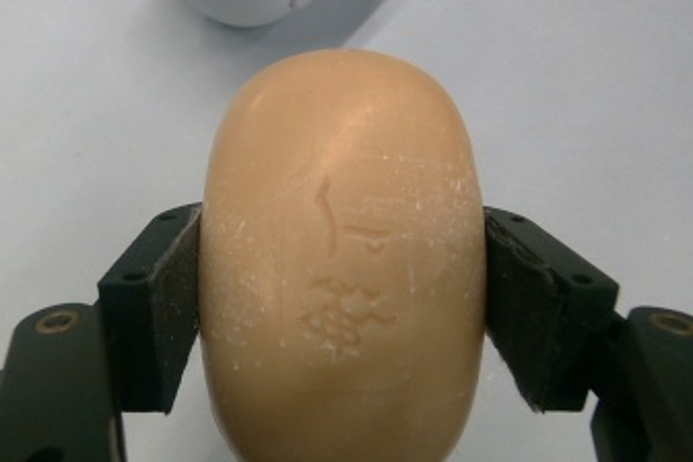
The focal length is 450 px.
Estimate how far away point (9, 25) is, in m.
0.22
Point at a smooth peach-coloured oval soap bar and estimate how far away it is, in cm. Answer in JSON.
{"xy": [343, 248], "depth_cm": 7.8}
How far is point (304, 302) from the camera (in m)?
0.08
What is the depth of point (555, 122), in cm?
21.8
